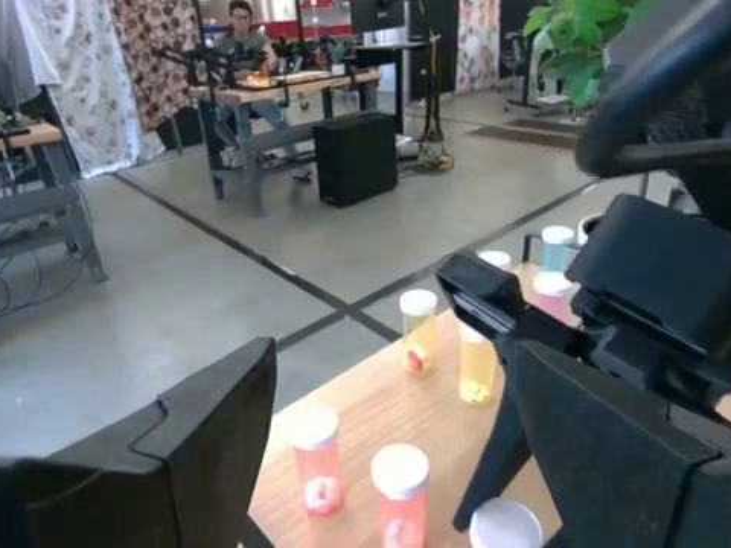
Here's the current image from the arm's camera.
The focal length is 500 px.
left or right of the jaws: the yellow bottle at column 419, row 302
right
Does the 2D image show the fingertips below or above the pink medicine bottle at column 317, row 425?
above
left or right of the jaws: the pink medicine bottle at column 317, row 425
left
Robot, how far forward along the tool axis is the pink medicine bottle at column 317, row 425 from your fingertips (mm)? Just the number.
118
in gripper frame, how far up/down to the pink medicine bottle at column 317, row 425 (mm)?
104 down
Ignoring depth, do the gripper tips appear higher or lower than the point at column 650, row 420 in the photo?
higher
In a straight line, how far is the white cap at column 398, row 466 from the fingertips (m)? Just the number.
0.138
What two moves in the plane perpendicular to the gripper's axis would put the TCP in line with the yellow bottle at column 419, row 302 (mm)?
33 right, 85 down
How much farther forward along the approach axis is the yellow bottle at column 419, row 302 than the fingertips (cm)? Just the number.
23.8
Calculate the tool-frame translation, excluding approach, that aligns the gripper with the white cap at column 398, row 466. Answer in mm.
8 right, 105 down
